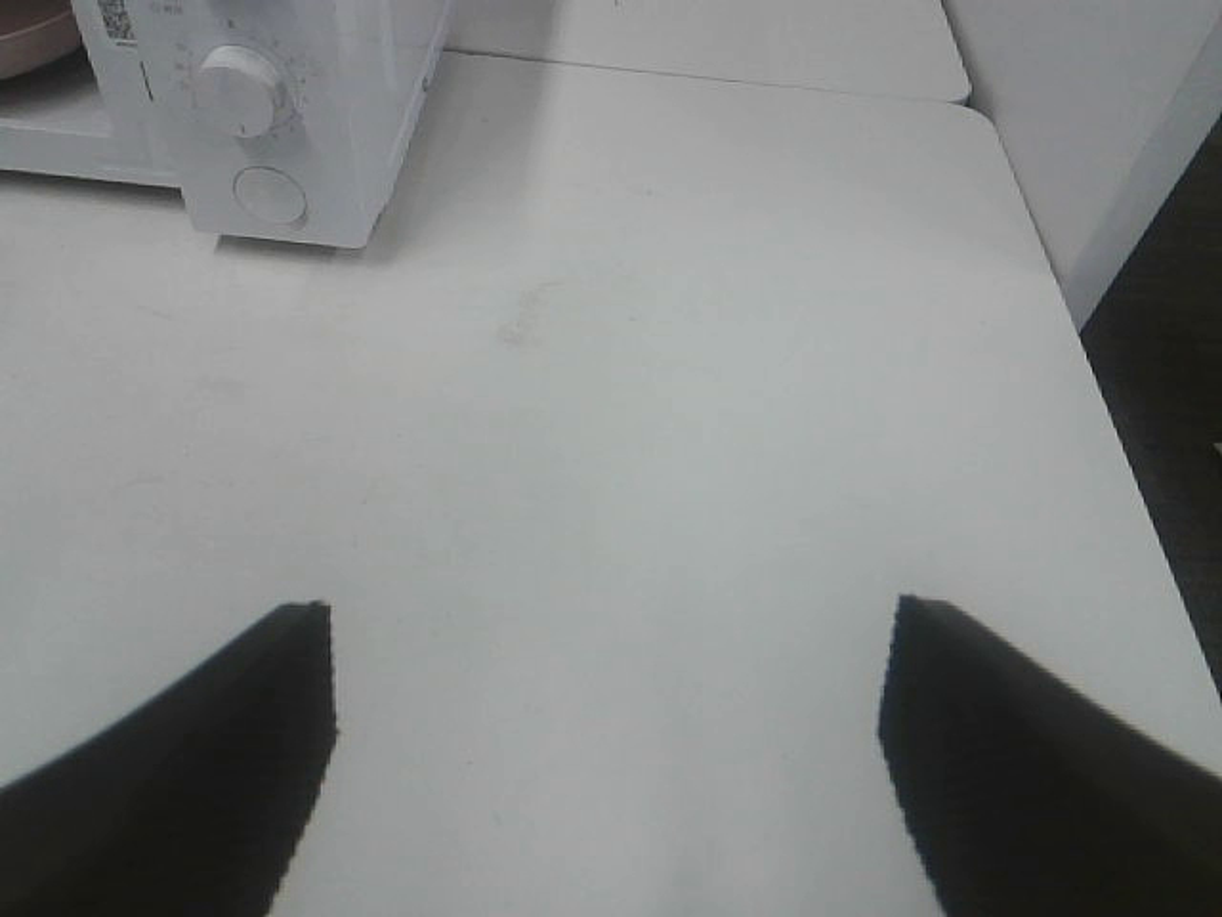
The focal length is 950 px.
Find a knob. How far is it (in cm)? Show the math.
Location: (243, 86)
Edge pixels: (210, 120), (271, 59)
Span in pixels = √((271 - 210)² + (120 - 59)²) = 86 px
Physical span ≈ 3.9 cm
Depth = focal length × physical span / span in pixels = 950 × 3.9 / 86 = 43.1 cm
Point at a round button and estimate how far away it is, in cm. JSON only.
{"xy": [272, 195], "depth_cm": 47.6}
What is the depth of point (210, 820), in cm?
8.6
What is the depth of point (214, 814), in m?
0.086
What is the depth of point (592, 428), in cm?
44.7
